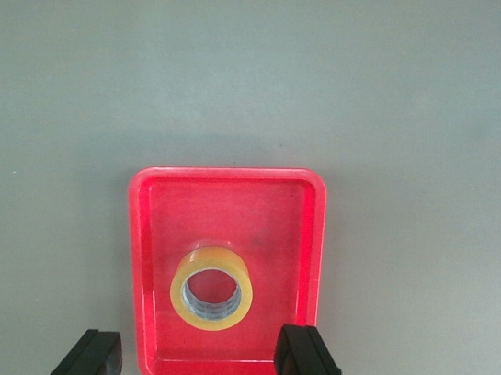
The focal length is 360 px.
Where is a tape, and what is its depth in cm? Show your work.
Position in the image: (206, 316)
Opposite edges: (211, 247), (211, 330)
Apparent size = 330 − 247 = 83 px
True size ≈ 11.7 cm
Depth = focal length × true size / apparent size = 360 × 11.7 / 83 = 50.7 cm
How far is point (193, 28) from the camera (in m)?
0.453
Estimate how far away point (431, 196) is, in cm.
50.3
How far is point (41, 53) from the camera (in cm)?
46.1
